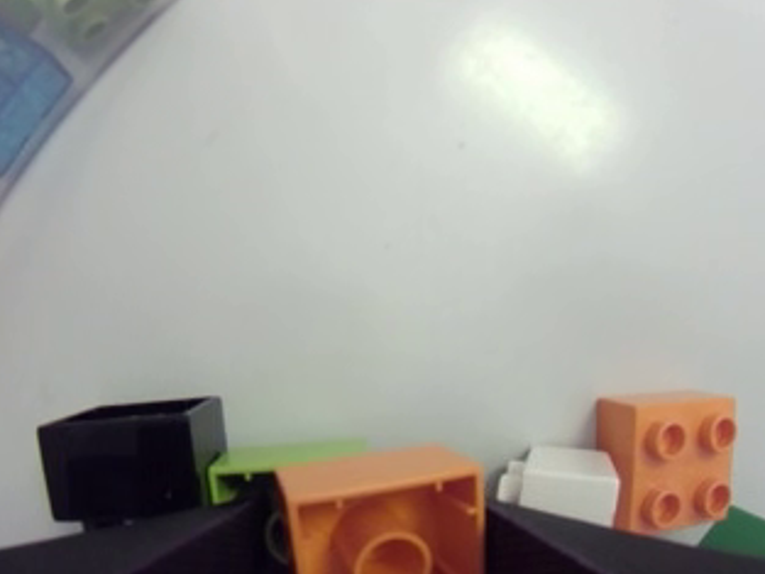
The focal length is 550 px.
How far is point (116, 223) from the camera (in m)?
0.12
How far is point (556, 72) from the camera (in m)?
0.12
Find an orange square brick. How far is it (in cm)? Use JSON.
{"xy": [382, 509], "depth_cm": 8.9}
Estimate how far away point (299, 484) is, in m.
0.09
